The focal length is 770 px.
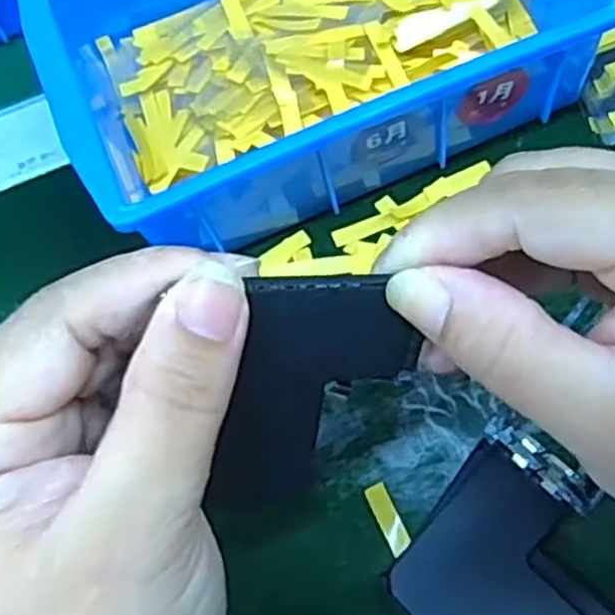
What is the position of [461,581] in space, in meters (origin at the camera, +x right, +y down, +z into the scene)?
(0.049, 0.085, 0.244)

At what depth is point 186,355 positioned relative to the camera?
15.1 centimetres

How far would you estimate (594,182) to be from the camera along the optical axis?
145mm

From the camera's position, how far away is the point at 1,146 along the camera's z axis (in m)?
0.355

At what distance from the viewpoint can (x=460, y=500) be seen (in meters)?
0.253

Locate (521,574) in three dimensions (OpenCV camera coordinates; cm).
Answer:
(6.8, 8.3, 24.1)

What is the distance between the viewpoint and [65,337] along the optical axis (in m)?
0.156

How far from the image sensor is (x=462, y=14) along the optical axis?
302 mm

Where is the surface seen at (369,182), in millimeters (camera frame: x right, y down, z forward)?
(27, -52, 314)

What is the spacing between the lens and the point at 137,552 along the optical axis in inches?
5.69

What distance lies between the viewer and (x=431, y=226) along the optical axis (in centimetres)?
16.3

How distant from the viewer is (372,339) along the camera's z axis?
18.1cm
